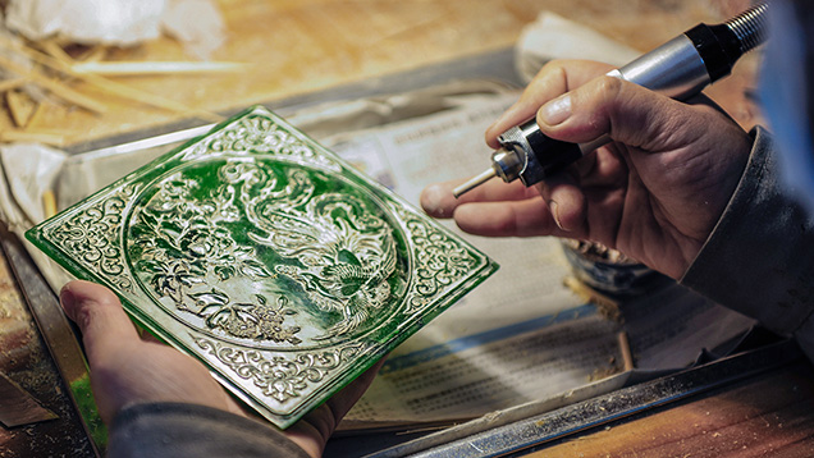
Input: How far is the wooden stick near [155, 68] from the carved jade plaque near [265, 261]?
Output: Approximately 0.287m
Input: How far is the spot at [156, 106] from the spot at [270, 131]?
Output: Approximately 0.176m
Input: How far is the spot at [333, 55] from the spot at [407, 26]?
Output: Approximately 0.078m
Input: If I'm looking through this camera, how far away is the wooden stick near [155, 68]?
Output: Approximately 0.663m
